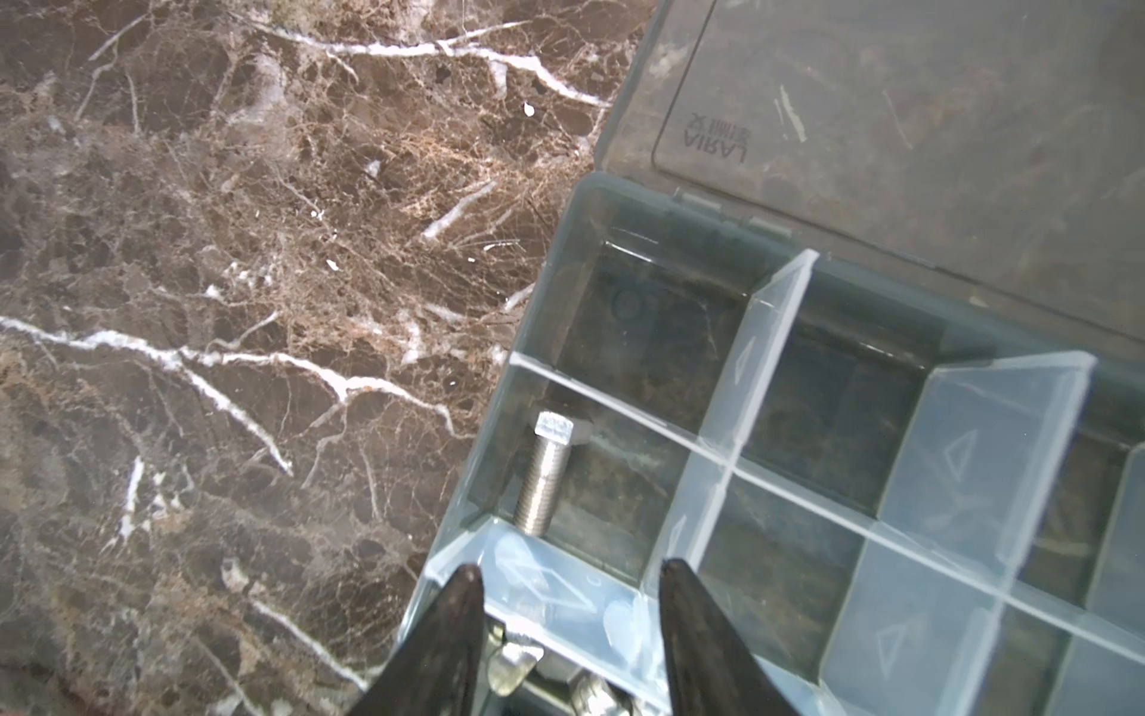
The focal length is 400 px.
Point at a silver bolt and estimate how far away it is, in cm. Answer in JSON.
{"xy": [562, 431], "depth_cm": 15.3}
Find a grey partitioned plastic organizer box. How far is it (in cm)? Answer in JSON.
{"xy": [836, 319], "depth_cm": 16.1}
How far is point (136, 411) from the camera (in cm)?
21.3
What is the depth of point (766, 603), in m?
0.162
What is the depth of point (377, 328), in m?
0.197
